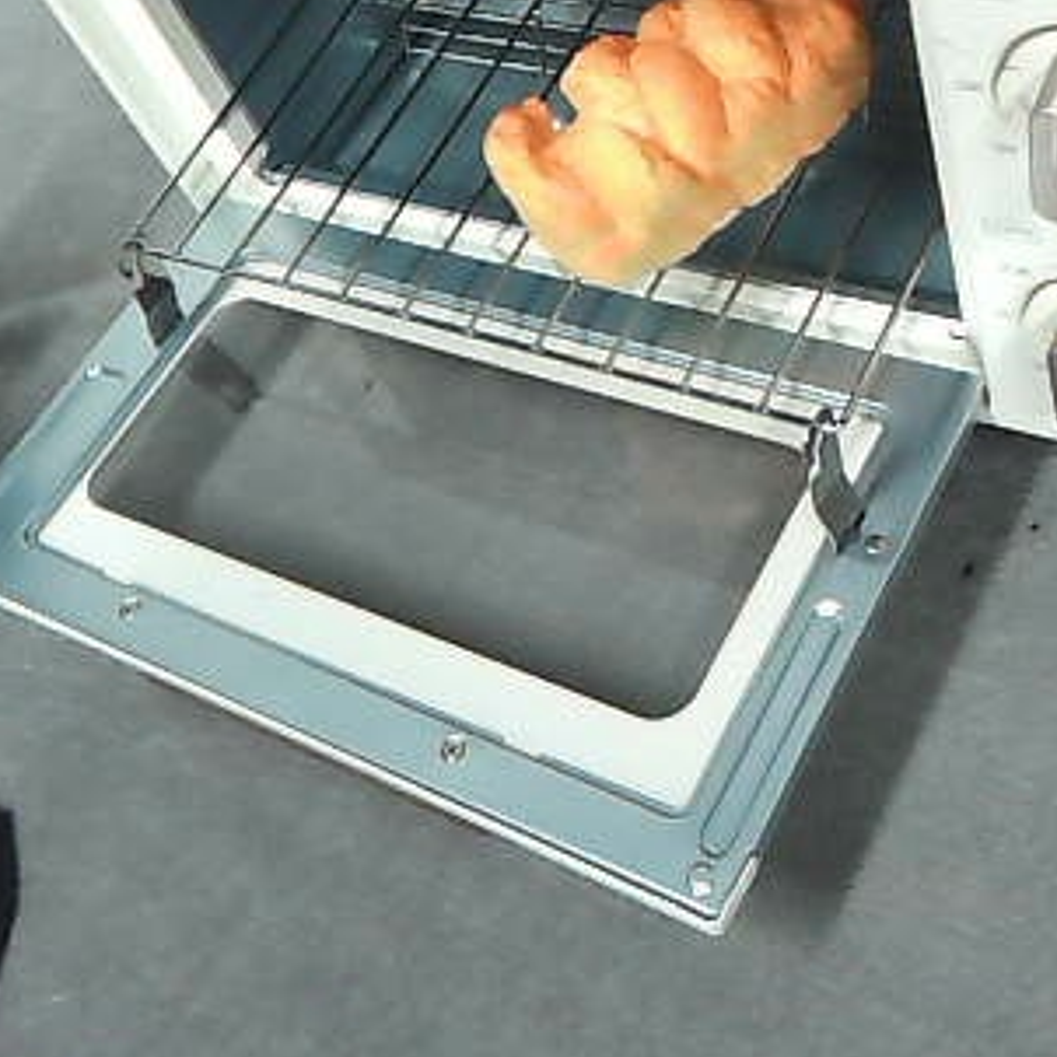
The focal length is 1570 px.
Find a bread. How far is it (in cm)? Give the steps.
Location: (673, 106)
Edges: (635, 29), (762, 200)
Apparent size = sqrt((762 - 635)**2 + (200 - 29)**2) = 213 px
Physical size ~ 5.5 cm
Depth = focal length * physical size / apparent size = 1570 * 5.5 / 213 = 40.5 cm
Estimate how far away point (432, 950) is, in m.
0.419
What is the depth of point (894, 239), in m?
0.446
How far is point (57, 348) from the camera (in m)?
0.608
